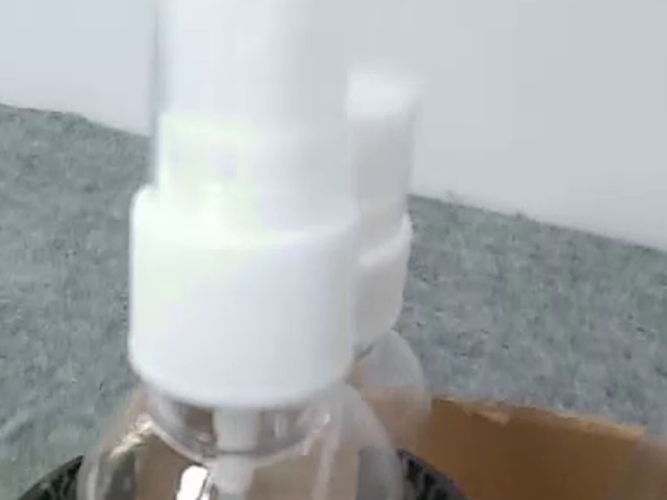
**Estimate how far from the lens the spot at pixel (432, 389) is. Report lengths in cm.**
25.8

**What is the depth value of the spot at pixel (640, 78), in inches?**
11.8

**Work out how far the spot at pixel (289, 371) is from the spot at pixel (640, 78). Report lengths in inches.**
10.5

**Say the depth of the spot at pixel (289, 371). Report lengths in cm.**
7.3

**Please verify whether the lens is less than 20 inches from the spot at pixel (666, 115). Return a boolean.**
True

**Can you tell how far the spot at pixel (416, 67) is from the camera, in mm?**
325

